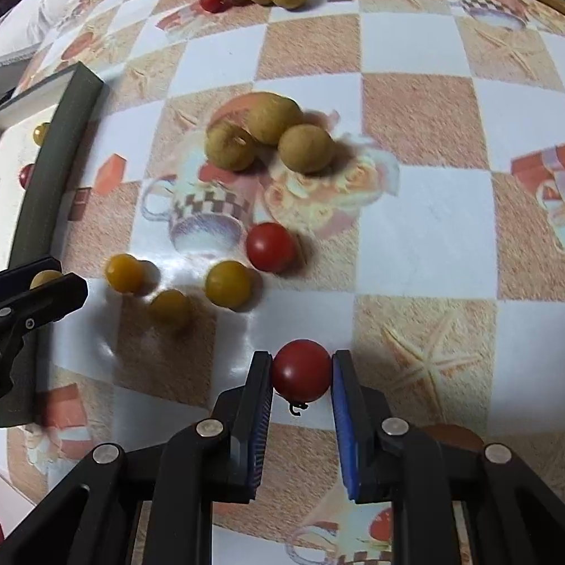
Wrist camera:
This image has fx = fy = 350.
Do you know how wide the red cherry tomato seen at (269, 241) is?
That'd be about 22 mm.
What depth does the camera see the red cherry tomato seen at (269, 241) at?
It's 147 mm away.
